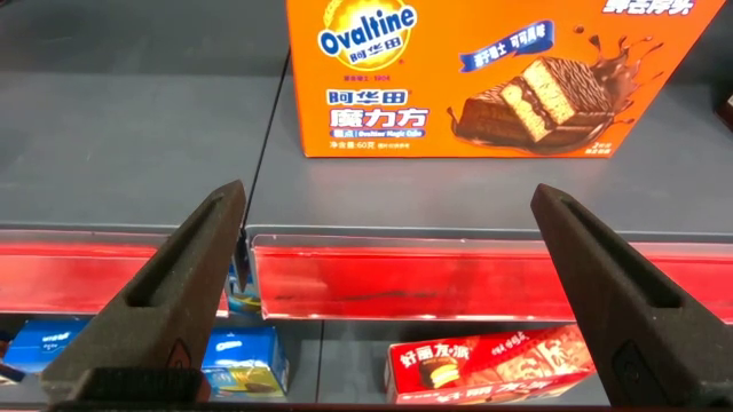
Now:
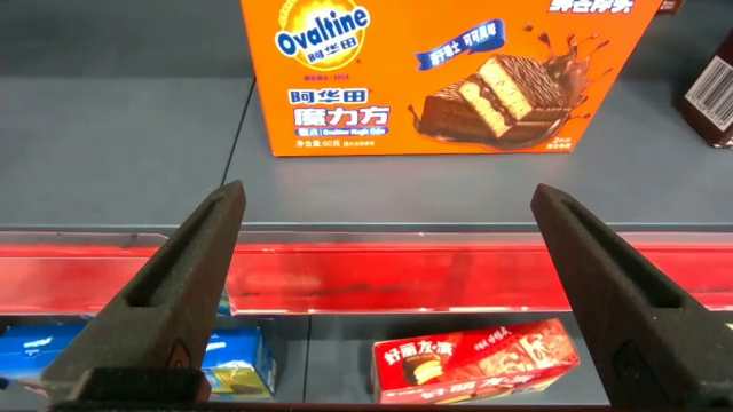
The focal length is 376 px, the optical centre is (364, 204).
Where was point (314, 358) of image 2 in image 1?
[328, 359]
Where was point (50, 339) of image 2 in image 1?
[68, 334]
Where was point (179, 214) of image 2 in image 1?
hidden
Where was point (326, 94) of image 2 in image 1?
[365, 95]
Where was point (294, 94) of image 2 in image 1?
[333, 94]
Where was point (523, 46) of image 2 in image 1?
[572, 48]
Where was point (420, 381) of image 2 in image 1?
[437, 385]
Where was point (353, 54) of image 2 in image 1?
[396, 54]
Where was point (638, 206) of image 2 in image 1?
[683, 215]
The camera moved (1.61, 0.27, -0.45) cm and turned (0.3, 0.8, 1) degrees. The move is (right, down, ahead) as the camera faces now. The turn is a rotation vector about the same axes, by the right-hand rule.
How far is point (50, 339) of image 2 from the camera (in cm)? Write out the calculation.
Match in image 1: (68, 334)
Lens distortion: small
Corrected for the turn = (68, 334) rotated by (-0.3, -0.8, -1) degrees = (61, 343)
Disparity in x = 61 - 50 = 11 px
Pixels from centre = 61 - 364 = -303 px
Depth = (focal length × move right - pixels from centre × move ahead) / disparity = (376 × 1.61 - (-303) × (-0.45)) / 11 = (605.36 - 136.35) / 11 = 469.01 / 11 = 42.6 cm
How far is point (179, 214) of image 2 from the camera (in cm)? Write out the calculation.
Match in image 1: hidden, so can't triangulate
Depth by eye ≈ 19.9 cm
